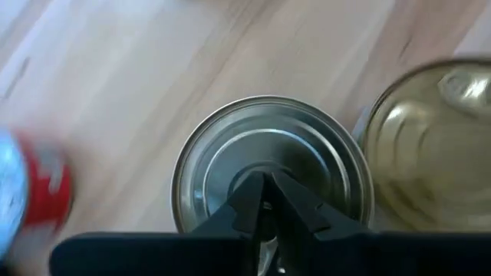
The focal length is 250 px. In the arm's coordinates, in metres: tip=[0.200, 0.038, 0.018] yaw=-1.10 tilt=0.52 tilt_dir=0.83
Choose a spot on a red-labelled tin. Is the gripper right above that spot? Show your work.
Red-labelled tin: at (31, 192)
Going straight down, the gripper lands at: (276, 181)
Offset right in the picture: about -0.140 m
Offset up in the picture: about -0.006 m
Picture right, in the arm's axes = (cos(yaw), sin(yaw)) = (cos(-1.10), sin(-1.10)) = (0.454, -0.891)
Picture up, in the arm's axes = (-sin(yaw), cos(yaw)) = (0.891, 0.454)
Move = offset right * picture right + offset up * picture up = -0.140 * (0.454, -0.891) + (-0.006) * (0.891, 0.454) = (-0.069, 0.122) m
New position = tip + move = (0.200, 0.038) + (-0.069, 0.122) = (0.131, 0.160) m
Distance to move = sqrt((-0.069)^2 + 0.122^2) = 0.140 m
Lined up (within 0.02 m)? 0.140 >= 0.02, so no
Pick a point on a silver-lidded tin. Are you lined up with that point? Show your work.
Silver-lidded tin: at (268, 164)
Going straight down, the gripper lands at: (276, 181)
Offset right in the picture: about -0.002 m
Offset up in the picture: about 0.009 m
Picture right, in the arm's axes = (cos(yaw), sin(yaw)) = (cos(-1.10), sin(-1.10)) = (0.454, -0.891)
Picture up, in the arm's axes = (-sin(yaw), cos(yaw)) = (0.891, 0.454)
Move = offset right * picture right + offset up * picture up = -0.002 * (0.454, -0.891) + 0.009 * (0.891, 0.454) = (0.007, 0.006) m
New position = tip + move = (0.200, 0.038) + (0.007, 0.006) = (0.207, 0.044) m
Distance to move = sqrt(0.007^2 + 0.006^2) = 0.009 m
Lined up (within 0.02 m)? 0.009 < 0.02, so yes
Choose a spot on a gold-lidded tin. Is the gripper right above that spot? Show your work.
Gold-lidded tin: at (437, 146)
Going straight down, the gripper lands at: (276, 181)
Offset right in the picture: about 0.083 m
Offset up in the picture: about 0.017 m
Picture right, in the arm's axes = (cos(yaw), sin(yaw)) = (cos(-1.10), sin(-1.10)) = (0.454, -0.891)
Picture up, in the arm's axes = (-sin(yaw), cos(yaw)) = (0.891, 0.454)
Move = offset right * picture right + offset up * picture up = 0.083 * (0.454, -0.891) + 0.017 * (0.891, 0.454) = (0.053, -0.066) m
New position = tip + move = (0.200, 0.038) + (0.053, -0.066) = (0.253, -0.028) m
Distance to move = sqrt(0.053^2 + (-0.066)^2) = 0.085 m
Lined up (within 0.02 m)? 0.085 >= 0.02, so no
